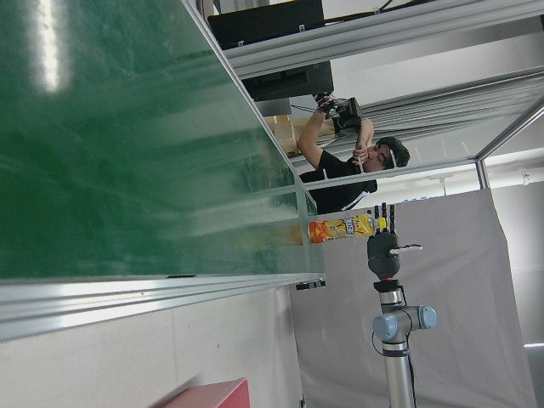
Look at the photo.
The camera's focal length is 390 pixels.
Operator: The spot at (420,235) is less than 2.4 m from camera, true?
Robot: yes
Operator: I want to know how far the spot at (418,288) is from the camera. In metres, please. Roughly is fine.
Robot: about 1.6 m
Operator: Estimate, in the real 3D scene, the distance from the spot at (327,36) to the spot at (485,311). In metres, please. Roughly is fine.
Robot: about 1.4 m
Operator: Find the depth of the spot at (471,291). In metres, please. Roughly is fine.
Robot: about 1.6 m
